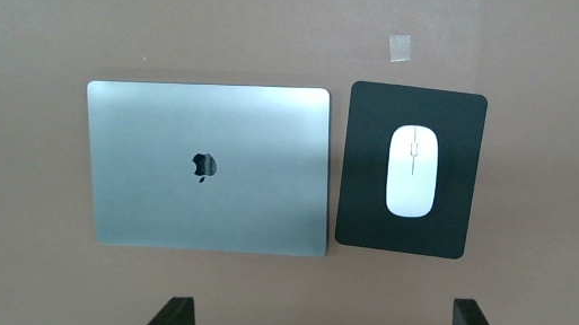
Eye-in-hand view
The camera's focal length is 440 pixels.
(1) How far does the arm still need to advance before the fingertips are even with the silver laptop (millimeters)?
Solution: about 378mm
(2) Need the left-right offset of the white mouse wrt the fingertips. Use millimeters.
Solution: 85mm right
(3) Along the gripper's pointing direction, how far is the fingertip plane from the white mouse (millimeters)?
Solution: about 369mm
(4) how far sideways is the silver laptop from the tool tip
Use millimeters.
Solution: 176mm left
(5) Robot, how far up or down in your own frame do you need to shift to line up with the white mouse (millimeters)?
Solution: 23mm up
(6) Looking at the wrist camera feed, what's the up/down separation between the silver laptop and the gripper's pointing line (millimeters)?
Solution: 1mm up
